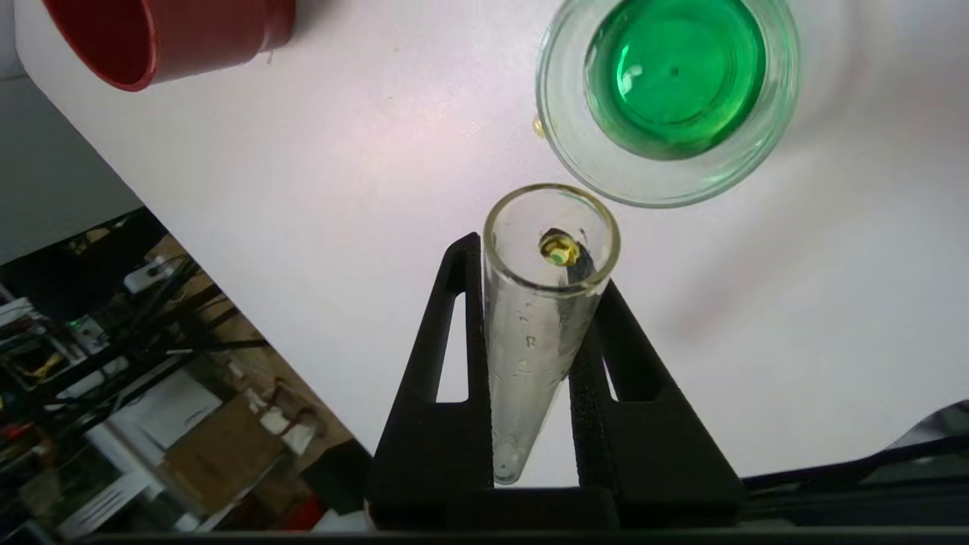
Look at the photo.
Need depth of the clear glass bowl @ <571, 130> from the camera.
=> around 8.1 inches
